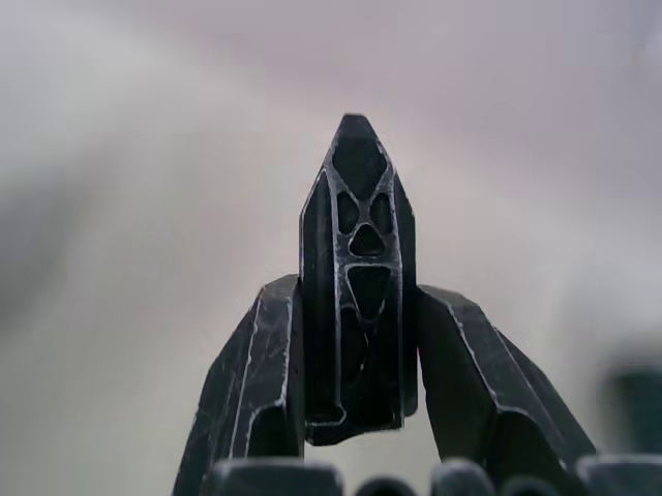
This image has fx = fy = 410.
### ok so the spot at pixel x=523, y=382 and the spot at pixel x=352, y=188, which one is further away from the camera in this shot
spot at pixel x=352, y=188

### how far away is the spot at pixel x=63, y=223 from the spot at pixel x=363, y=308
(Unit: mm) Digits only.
157

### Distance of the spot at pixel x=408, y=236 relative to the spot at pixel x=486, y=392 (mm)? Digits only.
37

